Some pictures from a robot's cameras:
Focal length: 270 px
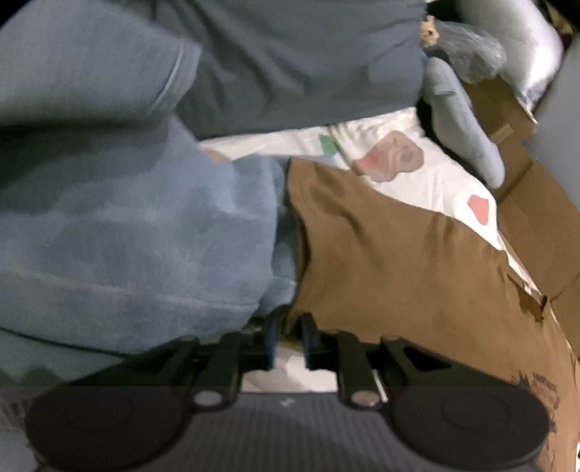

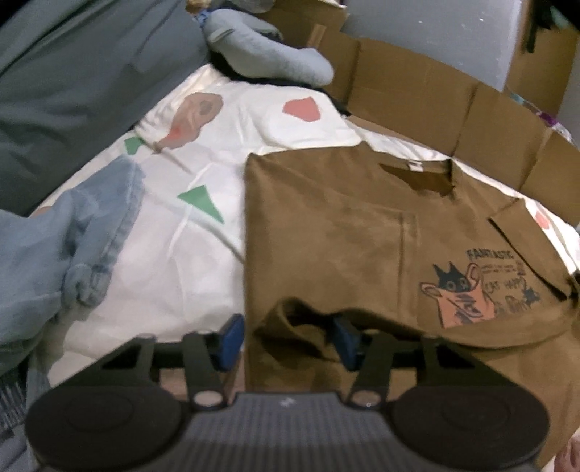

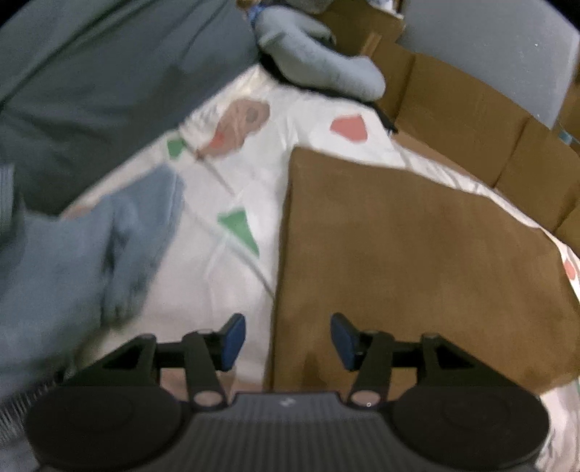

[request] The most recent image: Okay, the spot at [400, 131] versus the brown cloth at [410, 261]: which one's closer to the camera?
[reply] The brown cloth at [410, 261]
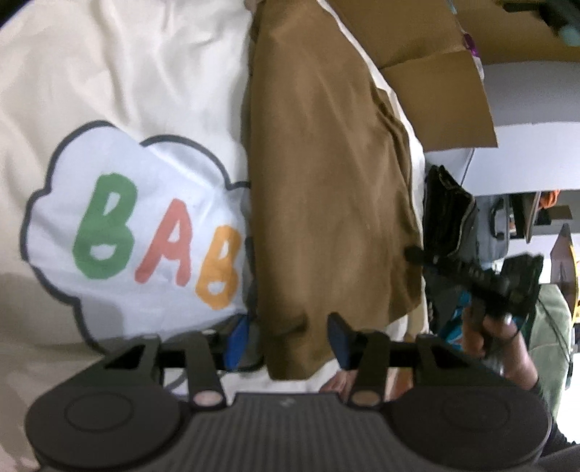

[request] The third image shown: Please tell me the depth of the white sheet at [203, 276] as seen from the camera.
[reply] 9.3 inches
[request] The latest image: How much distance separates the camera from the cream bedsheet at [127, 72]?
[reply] 3.9 inches
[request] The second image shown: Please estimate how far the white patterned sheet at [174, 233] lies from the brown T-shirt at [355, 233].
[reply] 6.6 inches
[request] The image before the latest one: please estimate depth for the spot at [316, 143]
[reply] 13.9 inches
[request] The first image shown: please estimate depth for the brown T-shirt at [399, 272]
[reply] 8.4 inches
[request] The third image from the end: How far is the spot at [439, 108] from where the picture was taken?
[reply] 18.8 inches
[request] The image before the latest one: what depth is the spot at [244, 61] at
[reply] 14.4 inches
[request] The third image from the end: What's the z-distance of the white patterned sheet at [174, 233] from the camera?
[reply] 8.9 inches
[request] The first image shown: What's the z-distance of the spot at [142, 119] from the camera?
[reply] 4.1 inches
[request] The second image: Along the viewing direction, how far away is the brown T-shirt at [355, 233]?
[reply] 9.9 inches
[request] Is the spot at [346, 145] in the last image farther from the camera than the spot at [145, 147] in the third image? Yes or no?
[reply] No
